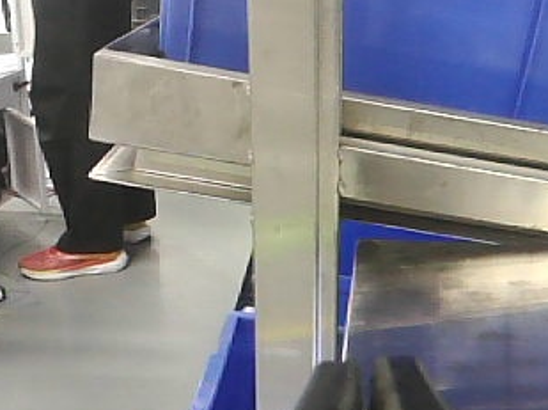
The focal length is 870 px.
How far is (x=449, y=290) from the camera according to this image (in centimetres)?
56.8

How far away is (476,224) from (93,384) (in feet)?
4.943

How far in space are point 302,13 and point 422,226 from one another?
7.34 inches

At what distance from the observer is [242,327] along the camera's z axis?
1141mm

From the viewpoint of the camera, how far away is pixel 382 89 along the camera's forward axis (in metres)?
0.767

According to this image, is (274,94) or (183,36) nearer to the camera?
(274,94)

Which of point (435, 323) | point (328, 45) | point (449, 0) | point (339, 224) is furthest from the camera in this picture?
point (449, 0)

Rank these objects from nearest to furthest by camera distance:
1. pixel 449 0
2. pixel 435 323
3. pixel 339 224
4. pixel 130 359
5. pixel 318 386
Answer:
pixel 318 386 < pixel 435 323 < pixel 339 224 < pixel 449 0 < pixel 130 359

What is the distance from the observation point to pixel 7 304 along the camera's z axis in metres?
2.391

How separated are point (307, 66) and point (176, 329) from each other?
1.686 meters

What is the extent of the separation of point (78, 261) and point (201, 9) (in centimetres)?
192.6

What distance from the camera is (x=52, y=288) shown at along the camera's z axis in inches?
97.25

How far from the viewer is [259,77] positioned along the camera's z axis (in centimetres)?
62.5

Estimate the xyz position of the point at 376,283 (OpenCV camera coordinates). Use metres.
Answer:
(0.069, 0.053, 0.586)

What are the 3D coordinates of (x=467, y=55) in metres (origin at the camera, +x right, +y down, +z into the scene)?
(0.167, -0.129, 0.746)

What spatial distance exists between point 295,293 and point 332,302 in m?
0.031

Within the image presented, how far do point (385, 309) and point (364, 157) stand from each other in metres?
0.144

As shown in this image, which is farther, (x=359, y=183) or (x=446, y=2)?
(x=446, y=2)

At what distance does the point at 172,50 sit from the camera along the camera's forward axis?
778 mm

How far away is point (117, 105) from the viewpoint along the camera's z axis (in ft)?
2.285

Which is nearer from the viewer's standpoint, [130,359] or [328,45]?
[328,45]

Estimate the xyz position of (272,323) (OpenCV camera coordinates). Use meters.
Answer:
(-0.002, 0.093, 0.685)

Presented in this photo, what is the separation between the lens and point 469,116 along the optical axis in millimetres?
678
